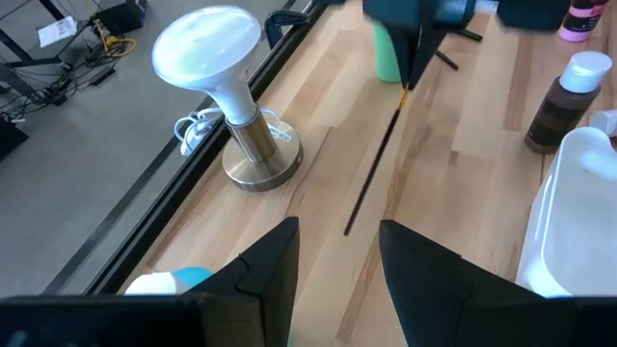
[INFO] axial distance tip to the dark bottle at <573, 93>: 17.0 cm
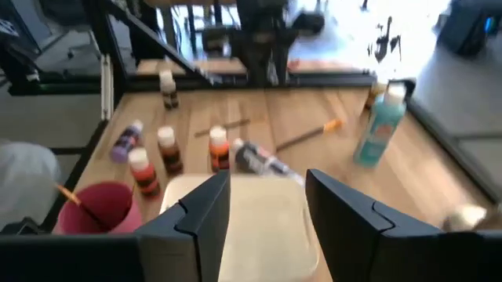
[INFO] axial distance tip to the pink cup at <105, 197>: 16.3 cm
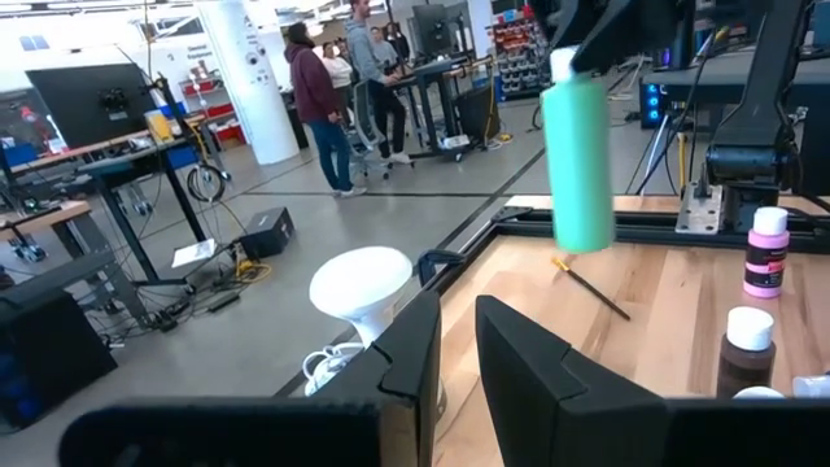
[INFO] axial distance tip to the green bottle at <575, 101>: 22.8 cm
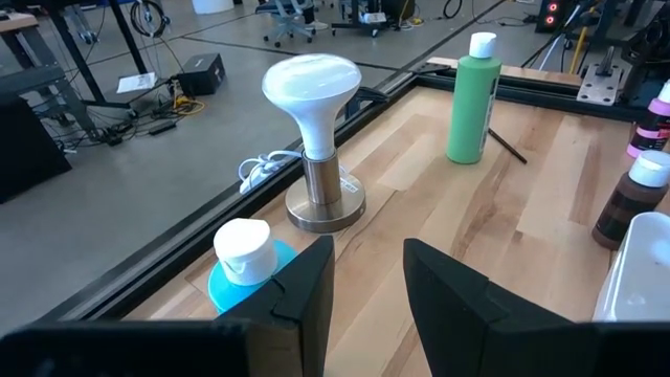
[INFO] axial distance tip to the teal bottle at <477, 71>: 31.8 cm
